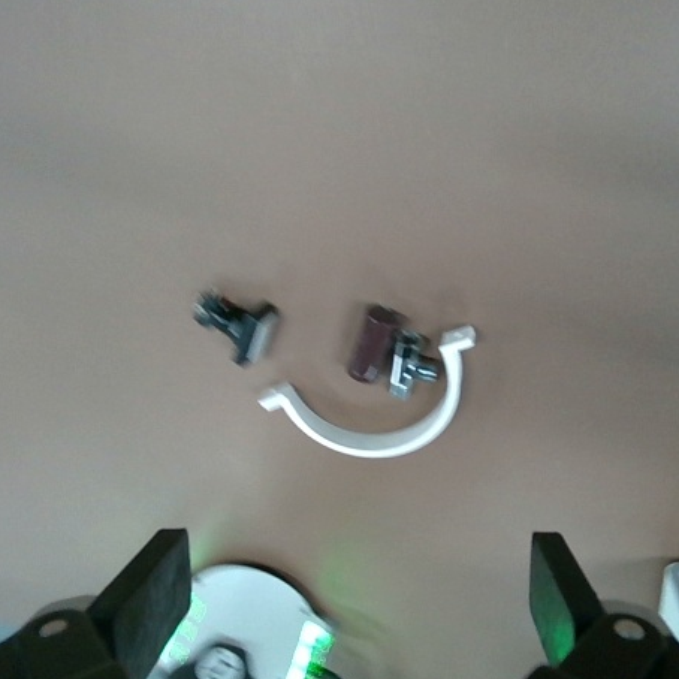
the white curved strip horizontal offset from tool tip (cm) = right by 1.6
the white curved strip approach depth from fingertips (cm) = 35.6
